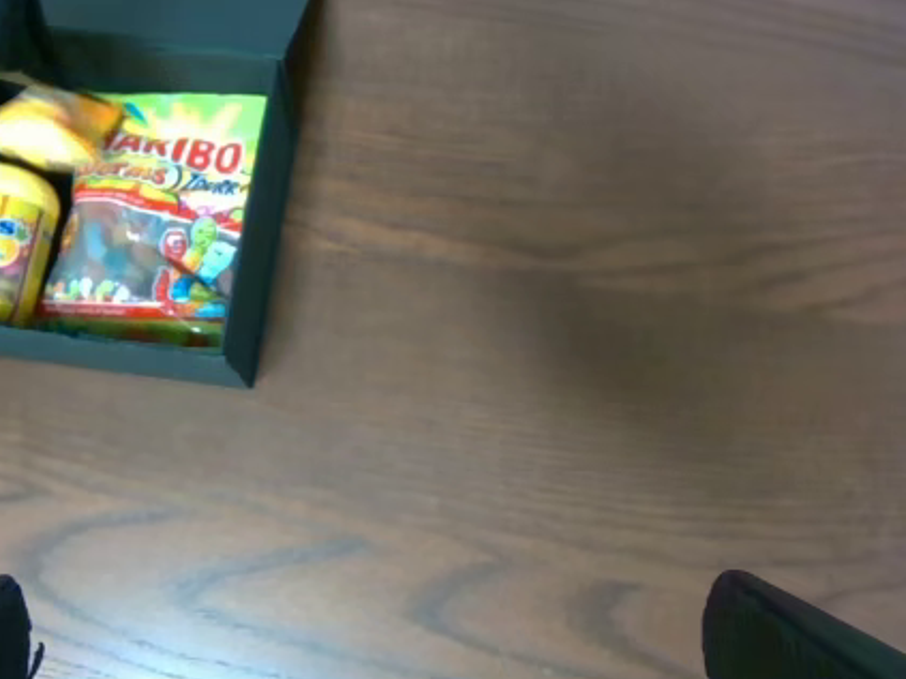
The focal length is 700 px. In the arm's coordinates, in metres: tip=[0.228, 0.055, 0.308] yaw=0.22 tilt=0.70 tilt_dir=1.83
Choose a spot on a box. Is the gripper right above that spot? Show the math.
Box: at (151, 41)
Spot straight below the gripper: (373, 584)
Offset right in the picture ~ -0.128 m
Offset up in the picture ~ 0.301 m
Picture right, in the arm's axes = (cos(yaw), sin(yaw)) = (cos(0.22), sin(0.22)) = (0.976, 0.218)
Picture up, in the arm's axes = (-sin(yaw), cos(yaw)) = (-0.218, 0.976)
Move = offset right * picture right + offset up * picture up = -0.128 * (0.976, 0.218) + 0.301 * (-0.218, 0.976) = (-0.191, 0.266) m
New position = tip + move = (0.228, 0.055) + (-0.191, 0.266) = (0.037, 0.321) m
Distance to move = sqrt((-0.191)**2 + 0.266**2) = 0.327 m
Lined up (within 0.02 m)? 0.327 >= 0.02, so no
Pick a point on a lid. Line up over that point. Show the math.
Lid: at (213, 26)
Spot straight below the gripper: (373, 584)
Offset right in the picture ~ -0.094 m
Offset up in the picture ~ 0.317 m
Picture right, in the arm's axes = (cos(yaw), sin(yaw)) = (cos(0.22), sin(0.22)) = (0.976, 0.218)
Picture up, in the arm's axes = (-sin(yaw), cos(yaw)) = (-0.218, 0.976)
Move = offset right * picture right + offset up * picture up = -0.094 * (0.976, 0.218) + 0.317 * (-0.218, 0.976) = (-0.161, 0.289) m
New position = tip + move = (0.228, 0.055) + (-0.161, 0.289) = (0.067, 0.344) m
Distance to move = sqrt((-0.161)**2 + 0.289**2) = 0.331 m
Already lined up (within 0.02 m)? 0.331 >= 0.02, so no
